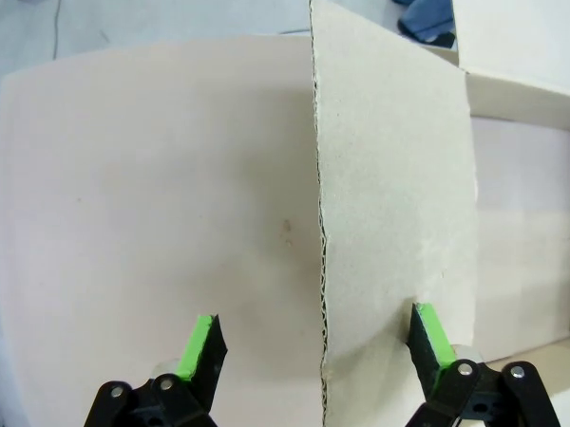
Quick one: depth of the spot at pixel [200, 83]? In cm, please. 27.9 cm.
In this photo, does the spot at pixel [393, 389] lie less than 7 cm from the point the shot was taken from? No.
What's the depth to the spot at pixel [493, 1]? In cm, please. 18.0 cm.
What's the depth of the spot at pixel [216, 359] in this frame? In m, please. 0.132 m.
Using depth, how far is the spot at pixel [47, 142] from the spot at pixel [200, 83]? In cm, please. 16.2 cm.
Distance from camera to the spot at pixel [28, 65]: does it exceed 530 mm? Yes.
